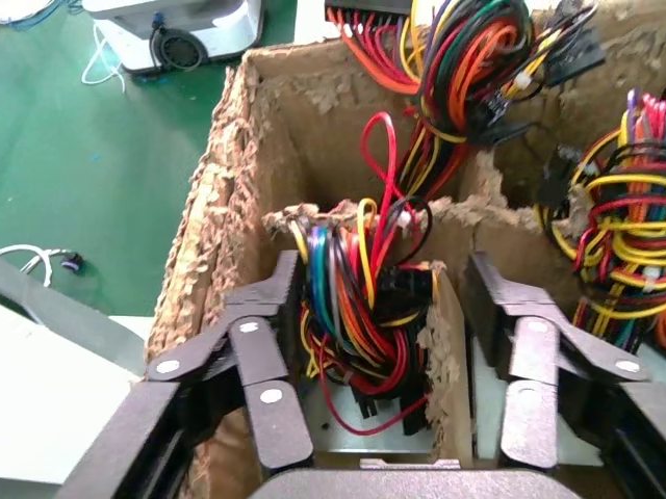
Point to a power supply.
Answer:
(369, 442)

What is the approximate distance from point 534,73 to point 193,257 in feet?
0.493

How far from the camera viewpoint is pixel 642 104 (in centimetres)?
14.5

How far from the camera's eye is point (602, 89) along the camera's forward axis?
21.6cm

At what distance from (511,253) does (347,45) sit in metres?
0.123

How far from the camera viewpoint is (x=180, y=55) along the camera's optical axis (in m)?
1.754

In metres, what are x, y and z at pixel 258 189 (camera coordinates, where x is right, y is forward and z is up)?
(-0.034, 0.213, 0.028)

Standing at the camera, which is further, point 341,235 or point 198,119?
point 198,119

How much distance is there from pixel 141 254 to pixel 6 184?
2.453 ft

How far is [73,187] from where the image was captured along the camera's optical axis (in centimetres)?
166.7

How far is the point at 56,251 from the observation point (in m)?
1.508

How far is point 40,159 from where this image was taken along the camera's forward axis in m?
1.792

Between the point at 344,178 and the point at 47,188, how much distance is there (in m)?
1.765

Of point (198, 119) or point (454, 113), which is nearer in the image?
point (454, 113)

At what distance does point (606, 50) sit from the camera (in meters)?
0.203

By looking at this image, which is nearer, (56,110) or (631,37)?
(631,37)

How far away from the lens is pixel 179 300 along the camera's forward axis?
0.533 ft

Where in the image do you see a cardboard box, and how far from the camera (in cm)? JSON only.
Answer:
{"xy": [224, 208], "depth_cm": 18.8}

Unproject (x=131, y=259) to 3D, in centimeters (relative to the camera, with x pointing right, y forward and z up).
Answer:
(-62.4, 143.7, -3.1)
